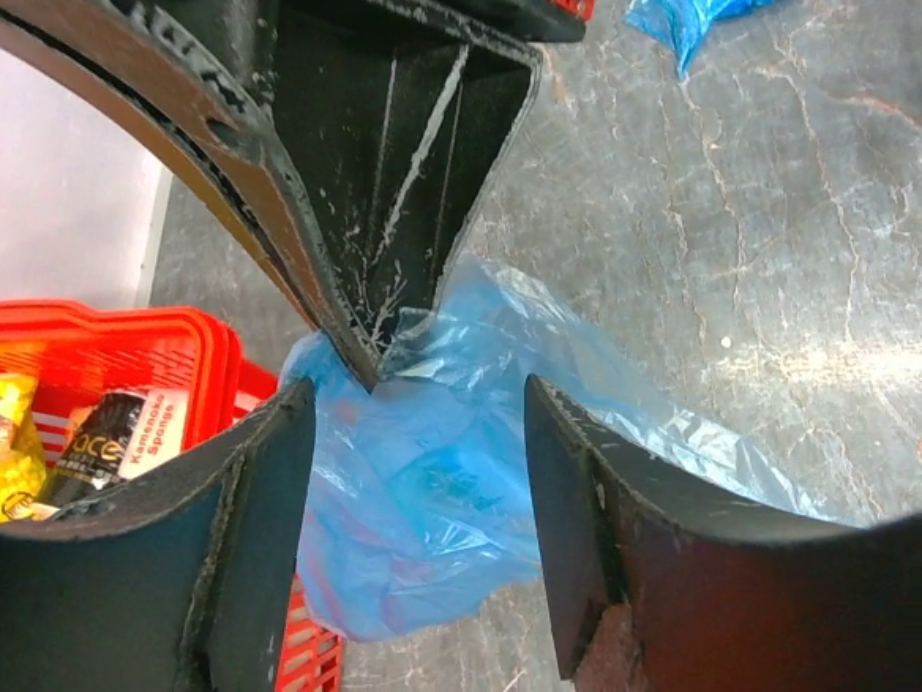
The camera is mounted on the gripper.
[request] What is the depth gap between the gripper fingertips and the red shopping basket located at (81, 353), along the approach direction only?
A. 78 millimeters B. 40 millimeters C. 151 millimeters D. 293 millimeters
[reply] C
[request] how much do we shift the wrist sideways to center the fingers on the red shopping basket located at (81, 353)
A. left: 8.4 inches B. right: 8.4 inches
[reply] A
